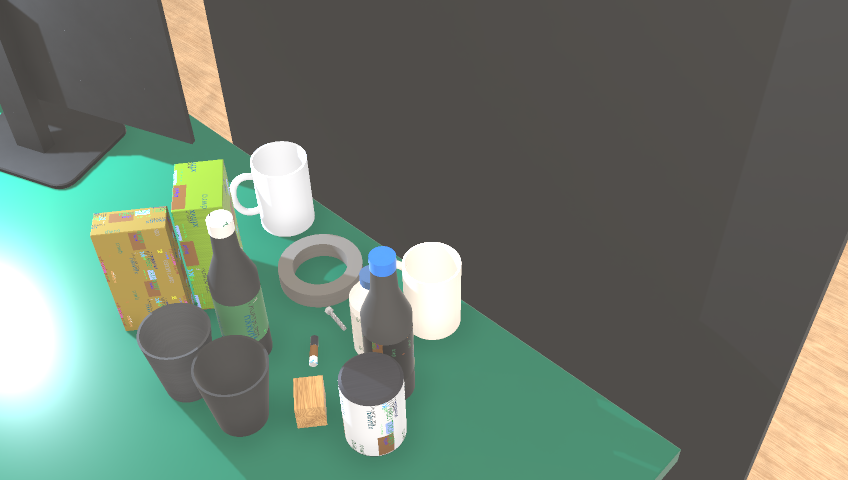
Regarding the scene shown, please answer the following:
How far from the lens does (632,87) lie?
4.259ft

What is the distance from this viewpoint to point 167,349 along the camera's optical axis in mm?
1185

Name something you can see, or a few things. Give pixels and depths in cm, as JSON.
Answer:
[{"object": "block", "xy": [309, 401], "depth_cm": 112.9}]

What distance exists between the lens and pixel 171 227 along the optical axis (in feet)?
3.878

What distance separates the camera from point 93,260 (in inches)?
53.23

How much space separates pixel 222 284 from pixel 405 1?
0.644 m

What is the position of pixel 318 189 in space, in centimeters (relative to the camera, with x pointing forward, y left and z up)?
(210.2, 23.2, 11.1)

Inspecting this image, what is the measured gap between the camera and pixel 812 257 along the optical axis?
1238 millimetres

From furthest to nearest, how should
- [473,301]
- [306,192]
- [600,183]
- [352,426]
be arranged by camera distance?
[473,301] → [600,183] → [306,192] → [352,426]

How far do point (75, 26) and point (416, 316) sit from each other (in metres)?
0.617

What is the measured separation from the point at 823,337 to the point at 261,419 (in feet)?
5.094

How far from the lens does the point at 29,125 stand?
1.469 meters

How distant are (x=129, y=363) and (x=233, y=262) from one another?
0.777ft

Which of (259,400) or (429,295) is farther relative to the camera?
(429,295)

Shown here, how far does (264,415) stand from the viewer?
1.138 meters

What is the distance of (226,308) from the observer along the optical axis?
1139 millimetres

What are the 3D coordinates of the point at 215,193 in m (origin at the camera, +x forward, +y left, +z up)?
(1.175, 0.257, 0.057)
